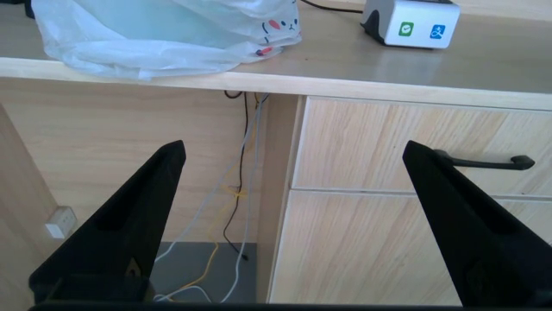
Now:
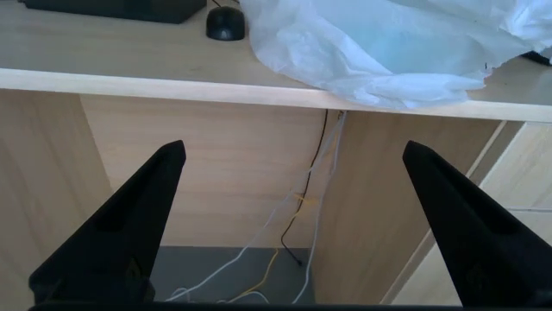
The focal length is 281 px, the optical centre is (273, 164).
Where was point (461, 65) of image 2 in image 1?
[196, 33]
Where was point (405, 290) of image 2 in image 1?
[277, 279]
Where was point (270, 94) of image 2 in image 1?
[19, 67]
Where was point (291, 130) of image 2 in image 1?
[213, 122]
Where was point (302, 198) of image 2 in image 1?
[238, 191]
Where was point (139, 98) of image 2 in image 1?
[55, 90]
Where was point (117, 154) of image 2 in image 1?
[44, 146]
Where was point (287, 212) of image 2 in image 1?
[225, 207]
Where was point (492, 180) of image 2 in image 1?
[309, 160]
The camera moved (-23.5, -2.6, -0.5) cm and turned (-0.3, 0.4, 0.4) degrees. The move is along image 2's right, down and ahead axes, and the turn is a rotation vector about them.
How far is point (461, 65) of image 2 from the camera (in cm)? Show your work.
In image 1: (196, 33)
Lens distortion: small
Corrected for the turn = (196, 33) rotated by (0.3, -0.4, -0.4) degrees = (193, 31)
Parallax in x = 193 - 461 = -268 px
Pixels from centre = 193 - 273 = -80 px
Depth = (focal length * move right - pixels from centre * move ahead) / parallax = (281 * (-23.5) - (-80) * (-0.5)) / (-268) = (-6603.5 - 40) / (-268) = -6643.5 / (-268) = 24.8 cm
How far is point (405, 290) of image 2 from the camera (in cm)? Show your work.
In image 1: (277, 279)
Lens distortion: small
Corrected for the turn = (277, 279) rotated by (0.3, -0.4, -0.4) degrees = (276, 277)
Parallax in x = 276 - 405 = -129 px
Pixels from centre = 276 - 273 = 3 px
Depth = (focal length * move right - pixels from centre * move ahead) / parallax = (281 * (-23.5) - 3 * (-0.5)) / (-129) = (-6603.5 - (-1.5)) / (-129) = -6602 / (-129) = 51.2 cm
